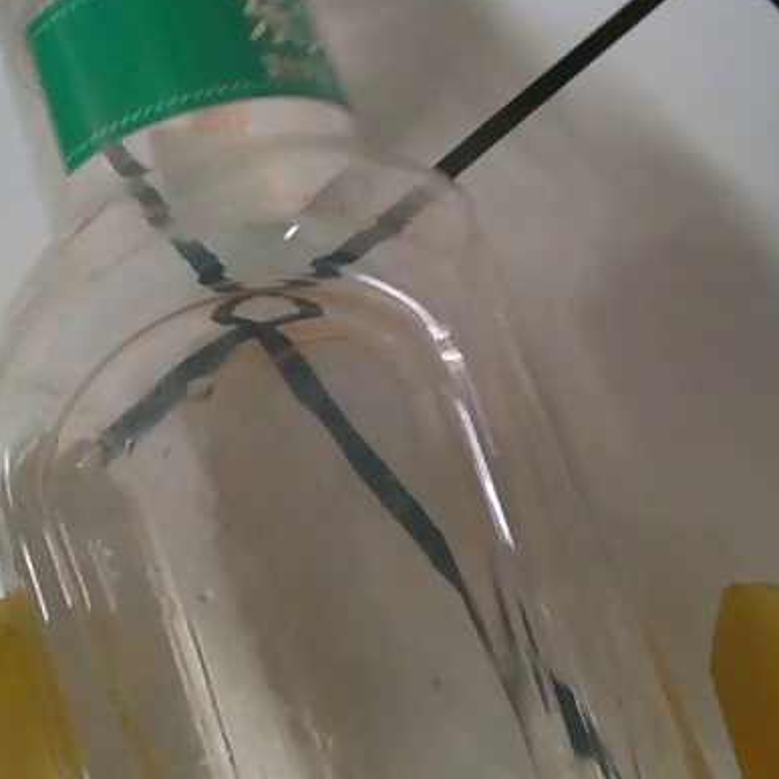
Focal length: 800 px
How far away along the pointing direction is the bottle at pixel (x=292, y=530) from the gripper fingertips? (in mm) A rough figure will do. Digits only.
27
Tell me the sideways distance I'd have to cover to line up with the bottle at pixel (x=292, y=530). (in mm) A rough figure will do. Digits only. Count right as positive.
-15
